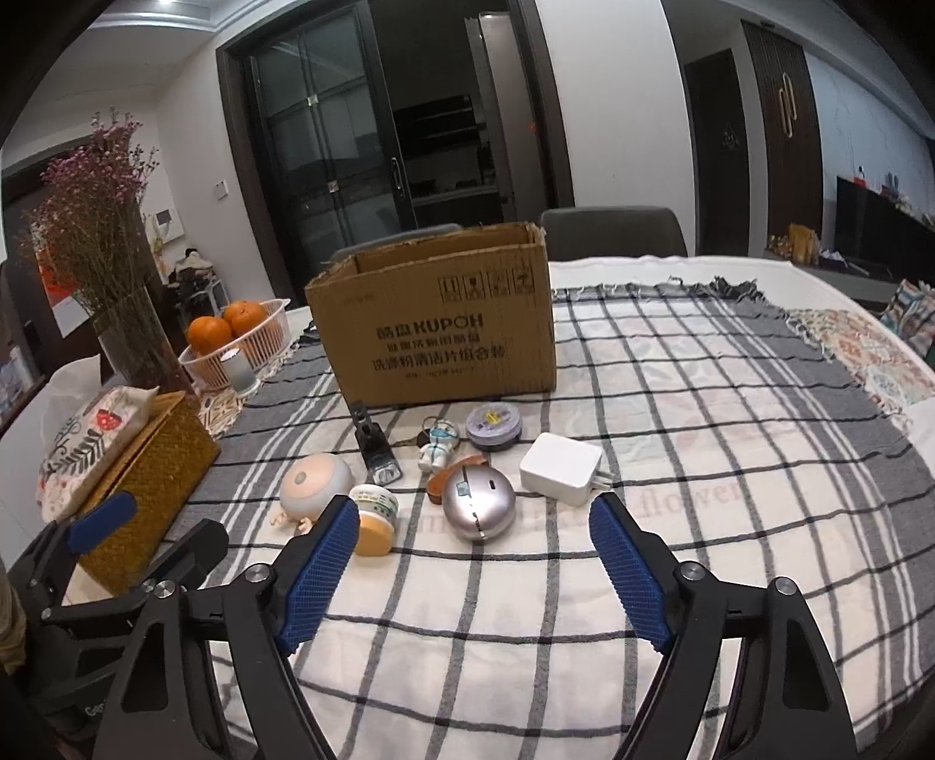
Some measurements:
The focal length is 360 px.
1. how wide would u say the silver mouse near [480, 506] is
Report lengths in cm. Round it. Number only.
5
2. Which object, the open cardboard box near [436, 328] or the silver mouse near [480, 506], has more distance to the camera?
open cardboard box
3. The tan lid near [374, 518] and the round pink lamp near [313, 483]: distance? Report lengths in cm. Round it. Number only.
8
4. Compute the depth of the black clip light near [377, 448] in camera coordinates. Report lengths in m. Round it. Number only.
0.31
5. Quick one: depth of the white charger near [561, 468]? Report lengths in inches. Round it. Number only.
10
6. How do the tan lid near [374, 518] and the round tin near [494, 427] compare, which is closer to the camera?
tan lid
